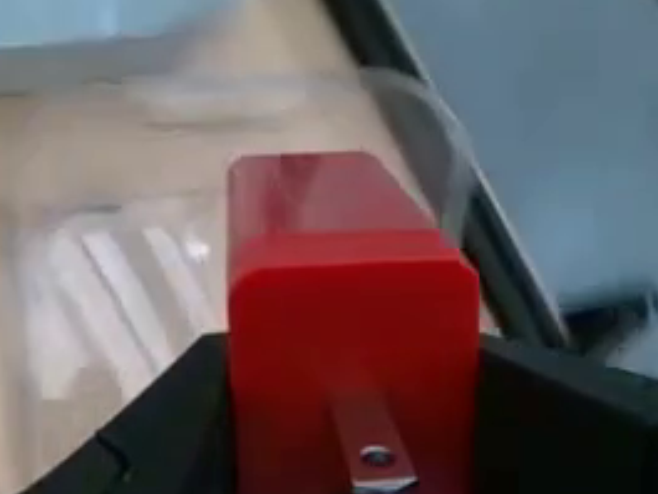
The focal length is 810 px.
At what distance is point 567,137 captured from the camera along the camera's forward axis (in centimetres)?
147.8

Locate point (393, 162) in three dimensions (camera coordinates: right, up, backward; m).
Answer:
(0.032, 0.043, -0.412)

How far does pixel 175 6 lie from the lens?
384 mm

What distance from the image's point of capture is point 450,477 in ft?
0.313

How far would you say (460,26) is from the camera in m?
1.450

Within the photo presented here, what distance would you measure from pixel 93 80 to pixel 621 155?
51.98 inches

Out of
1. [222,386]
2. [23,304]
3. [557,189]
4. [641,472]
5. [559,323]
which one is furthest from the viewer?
[557,189]

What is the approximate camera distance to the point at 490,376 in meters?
0.091

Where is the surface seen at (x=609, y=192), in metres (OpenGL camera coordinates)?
(0.500, 0.099, -1.485)

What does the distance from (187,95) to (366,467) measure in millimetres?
319

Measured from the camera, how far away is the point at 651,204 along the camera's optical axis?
4.958 ft

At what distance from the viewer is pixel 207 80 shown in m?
0.387

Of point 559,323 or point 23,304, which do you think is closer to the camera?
point 23,304

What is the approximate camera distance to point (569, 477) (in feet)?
0.239

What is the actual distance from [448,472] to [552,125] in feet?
4.759

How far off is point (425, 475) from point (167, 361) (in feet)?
0.888

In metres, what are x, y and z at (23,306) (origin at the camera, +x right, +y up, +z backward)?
(-0.129, -0.025, -0.335)

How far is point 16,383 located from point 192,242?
3.83 inches

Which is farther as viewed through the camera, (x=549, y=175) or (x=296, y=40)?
(x=549, y=175)

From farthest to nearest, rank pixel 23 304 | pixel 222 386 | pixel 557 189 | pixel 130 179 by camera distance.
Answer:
pixel 557 189
pixel 130 179
pixel 23 304
pixel 222 386

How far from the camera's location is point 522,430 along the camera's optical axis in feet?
0.269

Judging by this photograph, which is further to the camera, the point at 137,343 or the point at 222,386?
the point at 137,343

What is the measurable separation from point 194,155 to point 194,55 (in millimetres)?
46
